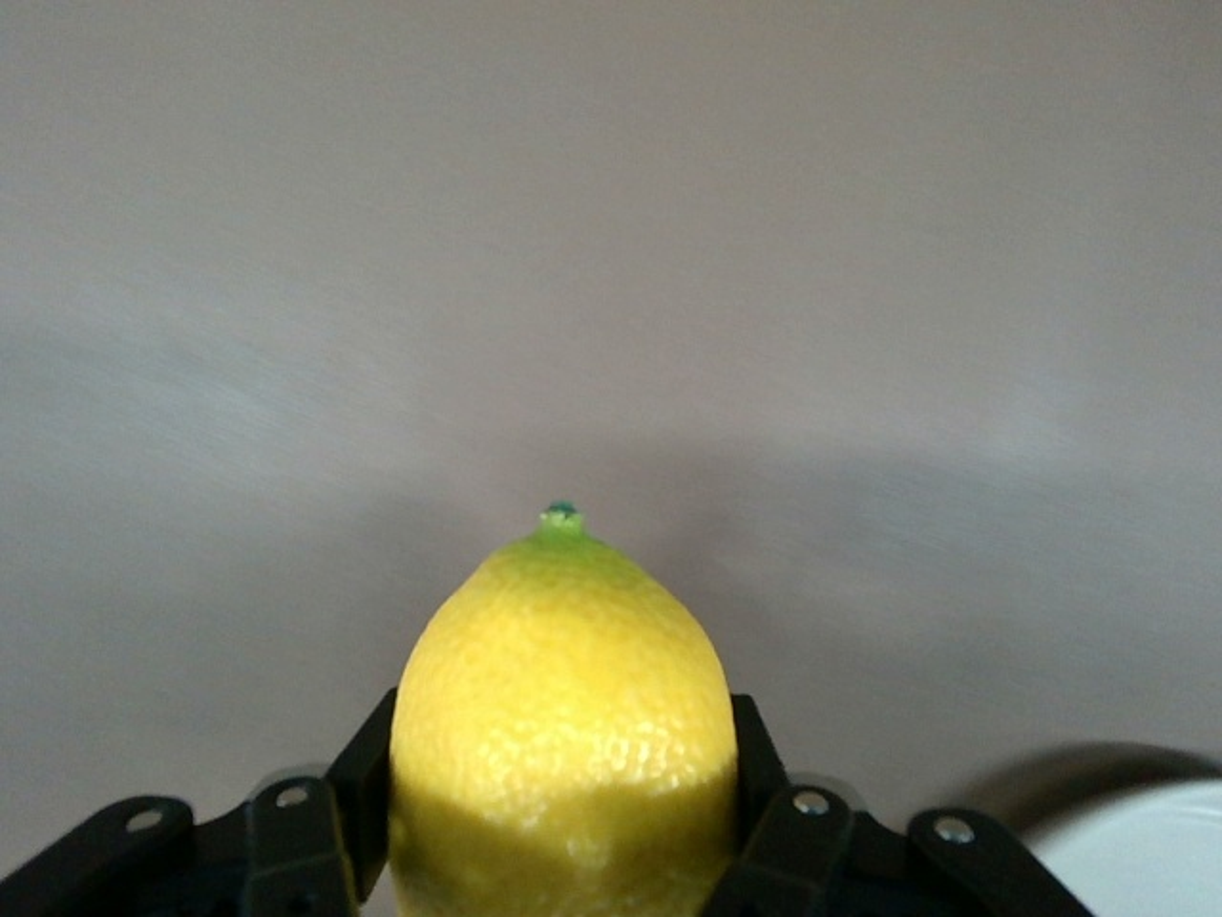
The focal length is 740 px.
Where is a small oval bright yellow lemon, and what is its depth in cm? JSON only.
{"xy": [566, 753], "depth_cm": 11.6}
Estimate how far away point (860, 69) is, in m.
0.217
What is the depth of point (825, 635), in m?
0.220
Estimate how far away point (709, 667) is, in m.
0.138
